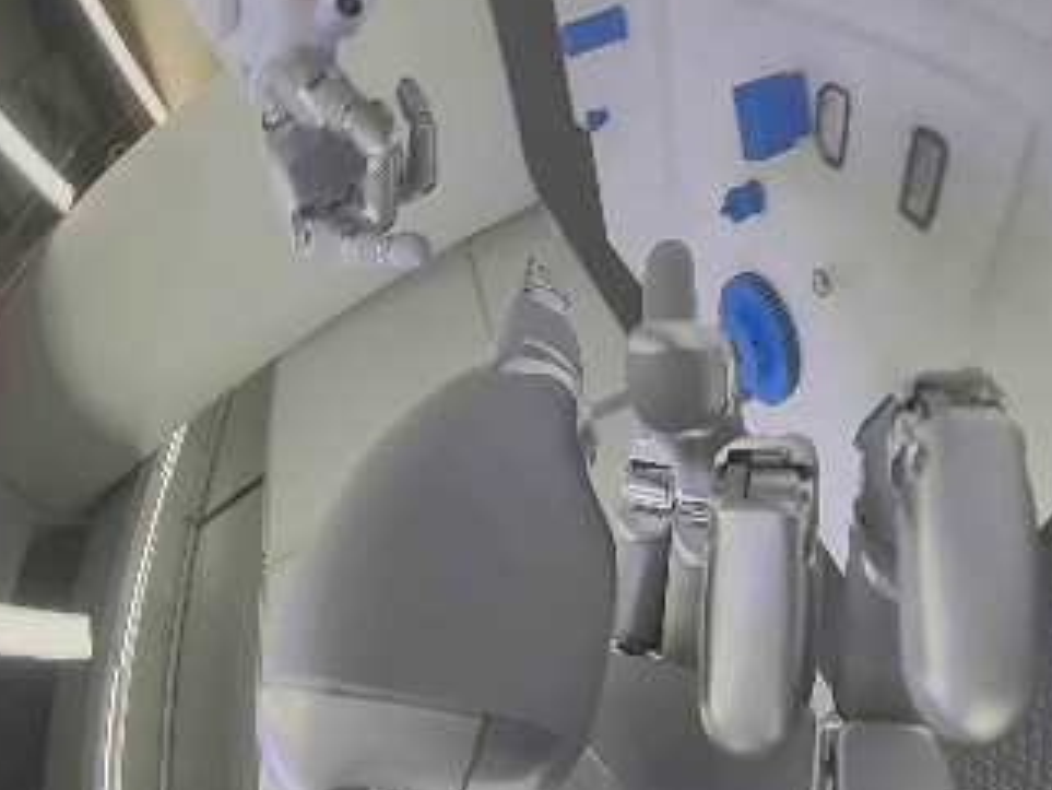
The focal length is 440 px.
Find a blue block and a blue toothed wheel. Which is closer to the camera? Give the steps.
Blue block: at (771, 113), depth ≈ 13.5 cm
Blue toothed wheel: at (755, 319), depth ≈ 20.4 cm
Depths: 13.5 < 20.4
Closer: blue block
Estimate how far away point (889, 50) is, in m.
0.095
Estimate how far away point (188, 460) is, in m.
1.736
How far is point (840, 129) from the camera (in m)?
0.124
